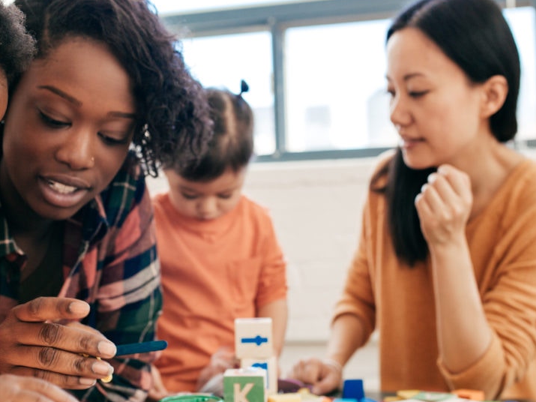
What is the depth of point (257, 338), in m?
0.905
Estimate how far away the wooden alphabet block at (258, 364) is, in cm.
92.7
